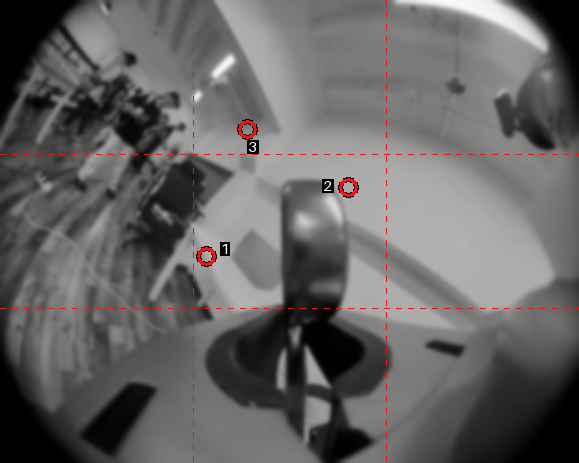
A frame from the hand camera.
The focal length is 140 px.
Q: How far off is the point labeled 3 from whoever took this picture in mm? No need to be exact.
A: 2971 millimetres
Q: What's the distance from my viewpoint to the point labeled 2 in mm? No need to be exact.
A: 1079 millimetres
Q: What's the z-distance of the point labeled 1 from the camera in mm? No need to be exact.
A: 630 millimetres
